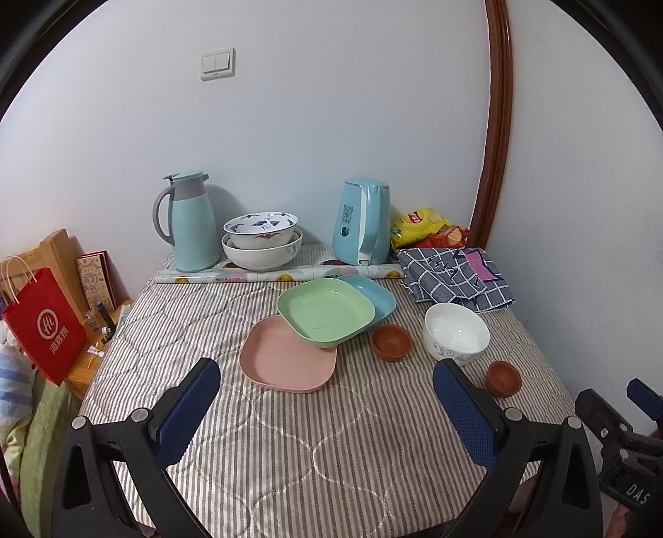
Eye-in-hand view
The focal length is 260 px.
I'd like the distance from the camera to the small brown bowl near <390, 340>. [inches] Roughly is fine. Roughly 16 in from the viewpoint.
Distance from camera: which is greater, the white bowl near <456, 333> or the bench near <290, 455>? The white bowl is further.
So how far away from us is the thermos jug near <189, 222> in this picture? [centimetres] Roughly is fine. The thermos jug near <189, 222> sits about 51 cm away.
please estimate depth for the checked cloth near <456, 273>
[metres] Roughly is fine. That's 0.54 m.
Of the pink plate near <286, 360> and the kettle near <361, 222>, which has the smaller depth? The pink plate, I think.
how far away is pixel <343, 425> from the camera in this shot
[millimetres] Estimated at 297 mm.
